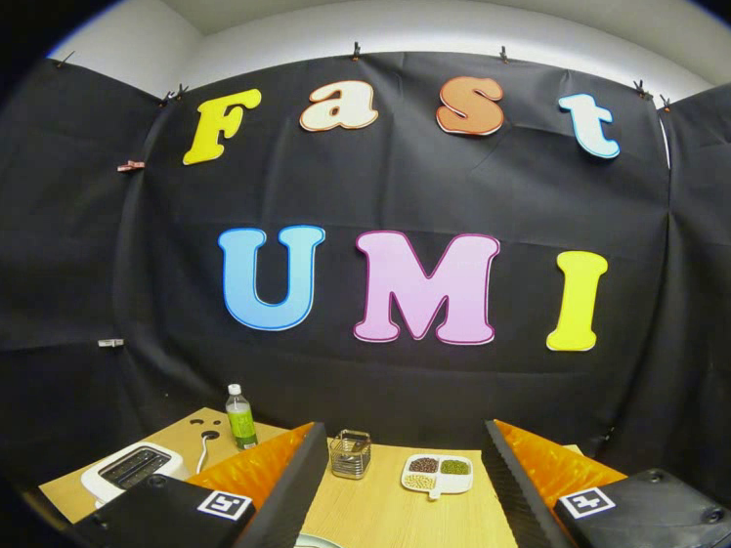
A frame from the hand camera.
1. What's the distance to the spot at pixel 417,231 from the camera position in m?
0.800
2. What's the distance to the spot at pixel 333,495 from the camera position in m?
0.521
3. What's the distance to the spot at pixel 396,222 from the camera position in m?
0.812
4. What's the distance to the spot at pixel 630,115 from the camera position in m?
0.678
5. What's the distance to the spot at pixel 331,88 from the camera position in m?
0.882
